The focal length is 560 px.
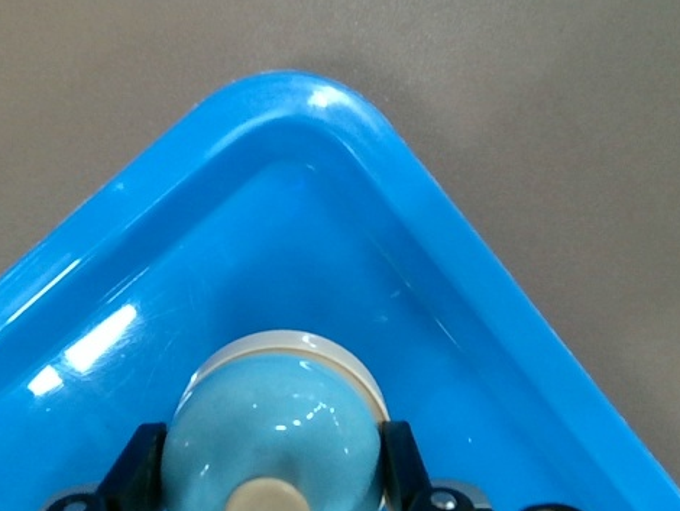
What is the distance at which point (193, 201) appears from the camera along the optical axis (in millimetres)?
169

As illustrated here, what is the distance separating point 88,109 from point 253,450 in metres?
0.128

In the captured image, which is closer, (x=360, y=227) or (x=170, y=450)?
(x=170, y=450)

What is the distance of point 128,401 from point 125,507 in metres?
0.081

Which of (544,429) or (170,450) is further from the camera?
(544,429)

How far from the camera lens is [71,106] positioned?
0.600ft

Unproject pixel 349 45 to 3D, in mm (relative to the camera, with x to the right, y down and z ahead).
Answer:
(3, -70, 185)

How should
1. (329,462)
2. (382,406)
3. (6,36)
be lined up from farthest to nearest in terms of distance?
1. (6,36)
2. (382,406)
3. (329,462)

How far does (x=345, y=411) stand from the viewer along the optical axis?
0.442ft

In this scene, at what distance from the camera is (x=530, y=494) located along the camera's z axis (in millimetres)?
207

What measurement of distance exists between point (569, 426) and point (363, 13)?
5.76 inches

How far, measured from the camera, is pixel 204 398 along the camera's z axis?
134 mm

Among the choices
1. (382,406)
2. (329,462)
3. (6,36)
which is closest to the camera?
(329,462)

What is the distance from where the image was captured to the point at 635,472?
178 millimetres

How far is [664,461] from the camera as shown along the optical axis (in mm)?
212

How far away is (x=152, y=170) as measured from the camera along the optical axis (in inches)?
6.01

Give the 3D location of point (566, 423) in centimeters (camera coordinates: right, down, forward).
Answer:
(6.9, 5.1, 17.5)

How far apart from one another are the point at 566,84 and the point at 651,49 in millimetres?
30

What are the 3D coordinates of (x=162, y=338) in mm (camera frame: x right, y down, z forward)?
(-62, 29, 192)

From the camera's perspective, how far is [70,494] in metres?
0.114

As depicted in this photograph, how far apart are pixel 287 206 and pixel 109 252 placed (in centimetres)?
5.9

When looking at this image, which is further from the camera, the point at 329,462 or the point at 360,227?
the point at 360,227

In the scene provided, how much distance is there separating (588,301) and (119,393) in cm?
16.8
